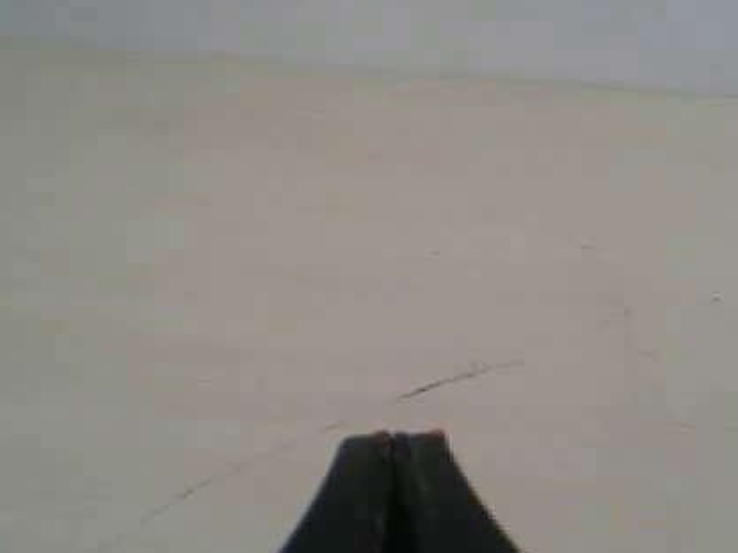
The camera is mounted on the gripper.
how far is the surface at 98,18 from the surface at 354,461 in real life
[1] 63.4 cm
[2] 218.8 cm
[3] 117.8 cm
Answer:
1
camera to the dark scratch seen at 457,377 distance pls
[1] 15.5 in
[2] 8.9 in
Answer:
1
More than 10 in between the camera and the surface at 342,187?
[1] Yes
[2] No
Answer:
1
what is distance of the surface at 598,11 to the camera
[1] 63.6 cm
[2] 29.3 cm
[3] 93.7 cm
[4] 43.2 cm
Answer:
1
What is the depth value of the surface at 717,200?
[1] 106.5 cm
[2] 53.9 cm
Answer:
2
